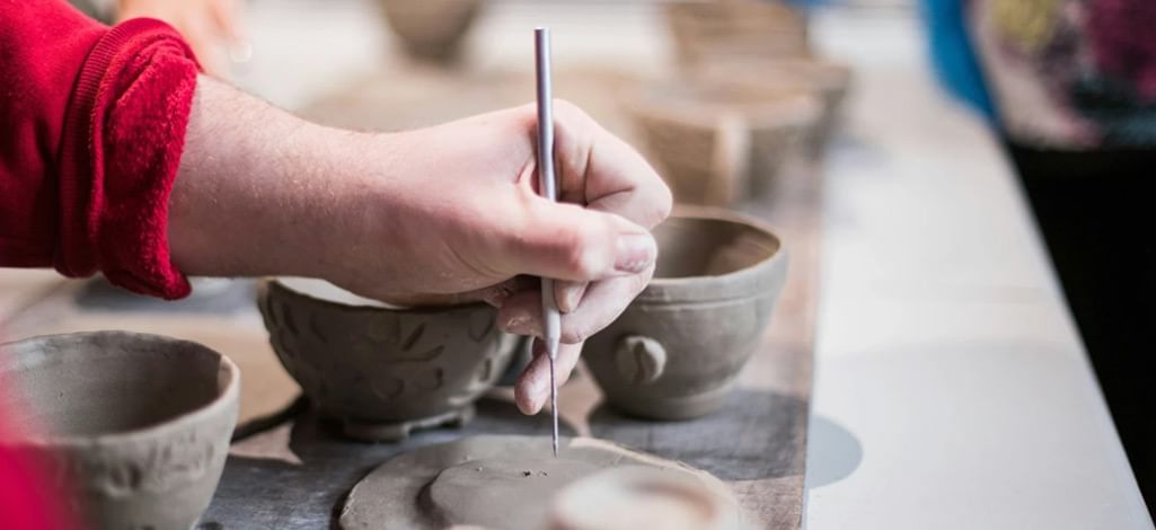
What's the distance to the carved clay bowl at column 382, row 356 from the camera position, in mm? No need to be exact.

From where the picture was taken, the carved clay bowl at column 382, row 356 is about 768 mm away.

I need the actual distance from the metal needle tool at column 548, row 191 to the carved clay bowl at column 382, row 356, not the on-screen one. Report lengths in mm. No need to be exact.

A straight line from the metal needle tool at column 548, row 191 to the carved clay bowl at column 382, row 356 would be 108 mm long.

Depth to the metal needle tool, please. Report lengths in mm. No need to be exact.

Along the camera's viewing axis, the metal needle tool is 710 mm out.

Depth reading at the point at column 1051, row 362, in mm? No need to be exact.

In this image, the depth of the point at column 1051, row 362 is roughly 907 mm.

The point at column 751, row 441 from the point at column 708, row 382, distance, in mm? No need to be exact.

A straight line from the point at column 751, row 441 to the point at column 708, row 382 would be 30 mm long.

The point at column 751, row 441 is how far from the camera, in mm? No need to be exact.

The point at column 751, row 441 is at a depth of 803 mm.

